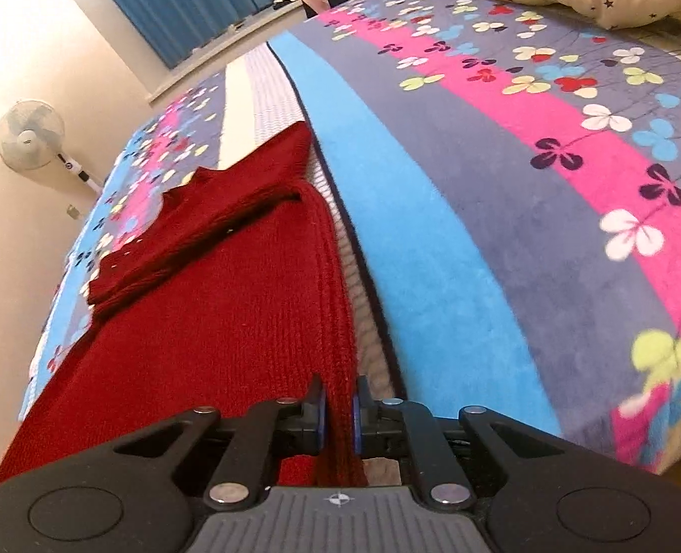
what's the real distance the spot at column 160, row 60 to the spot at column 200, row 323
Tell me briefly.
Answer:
2.738 metres or so.
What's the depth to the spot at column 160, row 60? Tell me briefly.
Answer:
Maybe 2.201 metres.
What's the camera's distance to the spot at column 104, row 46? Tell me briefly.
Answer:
Close to 1.536 metres.
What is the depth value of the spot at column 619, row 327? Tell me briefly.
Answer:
Somewhere near 0.233 metres.
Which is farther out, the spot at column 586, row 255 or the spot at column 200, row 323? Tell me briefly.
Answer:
The spot at column 200, row 323, it's more distant.
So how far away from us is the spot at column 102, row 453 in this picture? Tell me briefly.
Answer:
The depth is 0.059 metres.
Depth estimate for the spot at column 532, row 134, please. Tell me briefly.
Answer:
Roughly 0.392 metres from the viewpoint.
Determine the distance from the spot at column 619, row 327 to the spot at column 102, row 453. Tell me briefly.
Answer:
0.318 metres or so.
